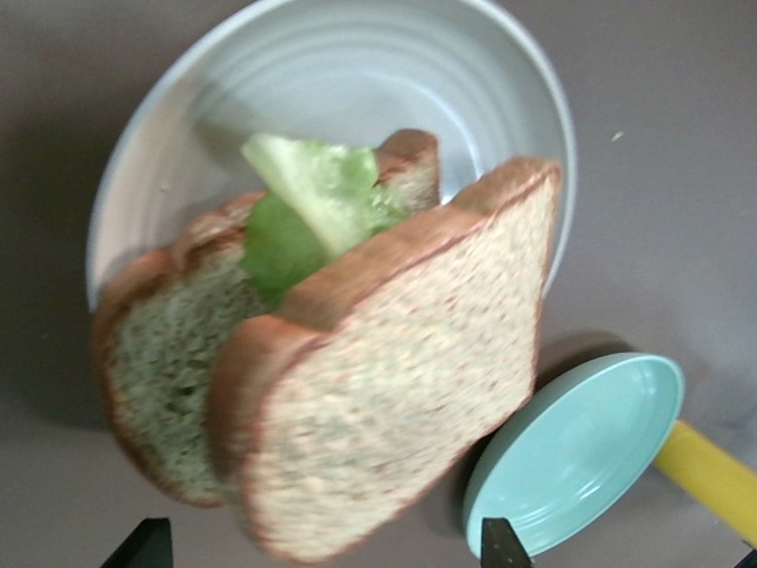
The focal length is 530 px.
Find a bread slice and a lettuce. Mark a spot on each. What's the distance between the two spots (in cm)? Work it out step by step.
Bread slice: pixel (394, 357), depth ~ 13.2 cm
Lettuce: pixel (325, 203), depth ~ 14.6 cm
Offset in the image plane ~ 4.6 cm
Depth offset = 14.6 - 13.2 = 1.4 cm
Total distance = sqrt(offset in the image plane**2 + depth offset**2) = sqrt(4.6**2 + 1.4**2) = 4.8 cm
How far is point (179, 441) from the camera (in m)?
0.182
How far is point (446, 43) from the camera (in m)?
0.183
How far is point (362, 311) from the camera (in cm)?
12.0
